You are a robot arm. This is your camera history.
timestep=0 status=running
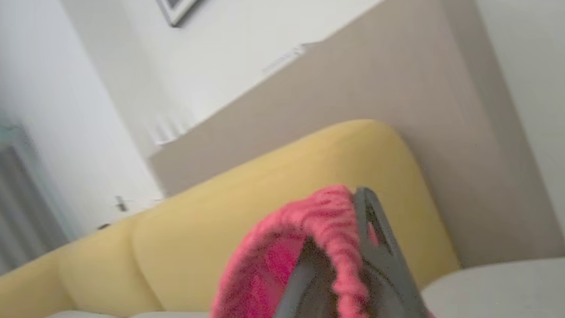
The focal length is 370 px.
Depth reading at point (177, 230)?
About 4.0 ft.
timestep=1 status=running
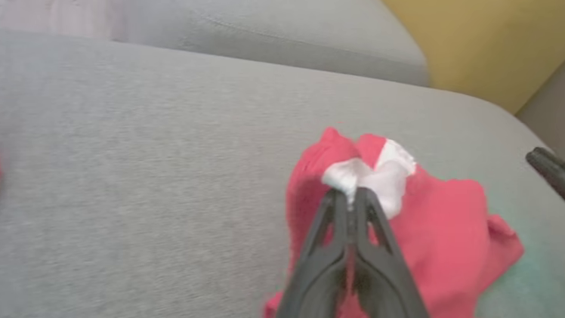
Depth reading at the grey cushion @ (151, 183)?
About 0.9 ft.
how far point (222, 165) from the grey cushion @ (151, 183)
About 0.2 ft.
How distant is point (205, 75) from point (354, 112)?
About 0.6 ft.
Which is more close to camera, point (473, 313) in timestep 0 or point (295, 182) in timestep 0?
Point (473, 313) in timestep 0.
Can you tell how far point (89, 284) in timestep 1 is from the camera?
About 0.7 ft.
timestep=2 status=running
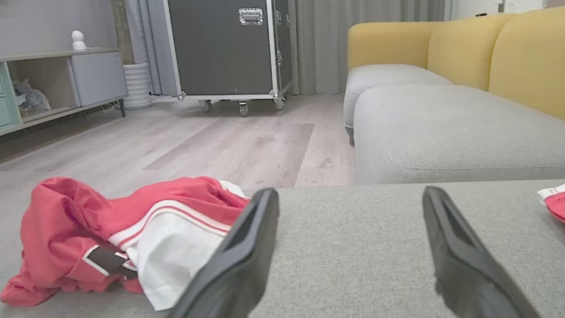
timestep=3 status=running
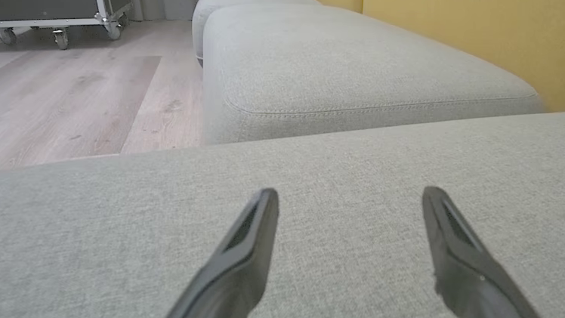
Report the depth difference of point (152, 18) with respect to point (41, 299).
About 10.6 ft.
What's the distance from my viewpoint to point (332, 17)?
About 3.5 ft.
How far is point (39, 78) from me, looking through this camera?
About 6.0 ft.
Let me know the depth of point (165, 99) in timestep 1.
About 1.2 ft.
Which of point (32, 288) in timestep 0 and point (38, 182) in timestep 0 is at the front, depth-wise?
Point (32, 288) in timestep 0.
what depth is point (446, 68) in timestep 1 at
About 2.7 ft.
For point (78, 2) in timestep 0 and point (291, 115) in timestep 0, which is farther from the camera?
Point (78, 2) in timestep 0.
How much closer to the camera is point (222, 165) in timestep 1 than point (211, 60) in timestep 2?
8.0 ft.
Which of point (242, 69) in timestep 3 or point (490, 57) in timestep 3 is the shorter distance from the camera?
Point (242, 69) in timestep 3.
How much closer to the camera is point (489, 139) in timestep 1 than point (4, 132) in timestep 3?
2.6 ft.
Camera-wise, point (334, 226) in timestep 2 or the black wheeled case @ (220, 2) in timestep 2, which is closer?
Point (334, 226) in timestep 2.
